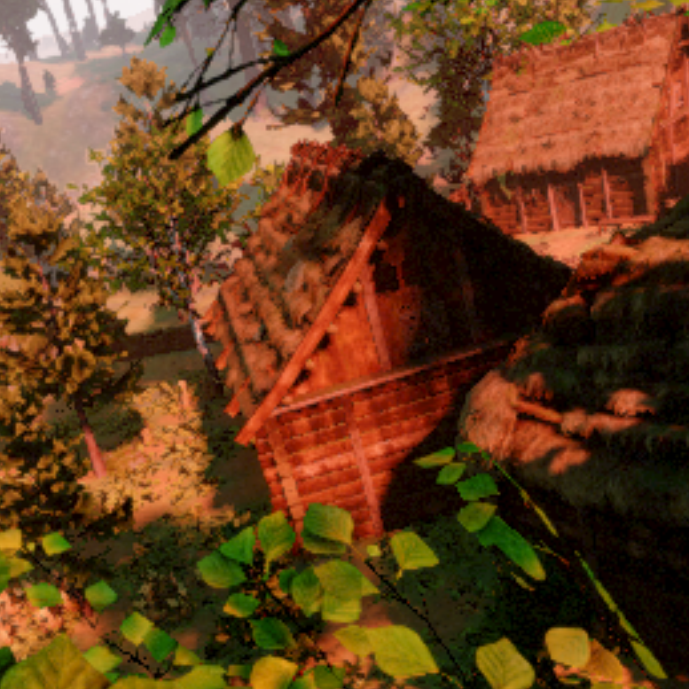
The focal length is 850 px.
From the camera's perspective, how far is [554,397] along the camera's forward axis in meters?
14.7

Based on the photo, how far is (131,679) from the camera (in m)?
1.64

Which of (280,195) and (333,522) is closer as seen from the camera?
(333,522)

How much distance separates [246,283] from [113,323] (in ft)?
55.8

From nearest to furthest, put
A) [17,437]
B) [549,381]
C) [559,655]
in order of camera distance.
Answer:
[559,655], [549,381], [17,437]

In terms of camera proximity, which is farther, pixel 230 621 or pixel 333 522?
pixel 230 621

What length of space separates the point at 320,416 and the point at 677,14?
97.5 feet

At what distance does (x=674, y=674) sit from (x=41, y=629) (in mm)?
13445

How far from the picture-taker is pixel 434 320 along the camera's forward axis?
19.5 meters

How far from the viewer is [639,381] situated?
1372 centimetres

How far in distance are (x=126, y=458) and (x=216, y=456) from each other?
2998mm

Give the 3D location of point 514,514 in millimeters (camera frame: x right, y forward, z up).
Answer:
(2980, 16253, -3208)

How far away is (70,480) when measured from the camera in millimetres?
18232

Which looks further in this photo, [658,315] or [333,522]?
[658,315]

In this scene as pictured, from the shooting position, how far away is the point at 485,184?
144ft

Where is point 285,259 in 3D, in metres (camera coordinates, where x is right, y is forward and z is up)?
(-1.69, 22.64, 2.14)

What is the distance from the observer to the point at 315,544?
2865 mm

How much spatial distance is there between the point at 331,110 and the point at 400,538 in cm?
5527

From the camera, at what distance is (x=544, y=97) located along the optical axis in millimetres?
42855

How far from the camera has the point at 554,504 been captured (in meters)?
15.4

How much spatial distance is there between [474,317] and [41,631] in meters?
12.6

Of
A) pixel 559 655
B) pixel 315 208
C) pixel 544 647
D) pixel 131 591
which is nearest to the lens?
pixel 559 655

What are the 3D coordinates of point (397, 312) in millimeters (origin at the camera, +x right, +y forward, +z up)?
(1004, 19326, 609)
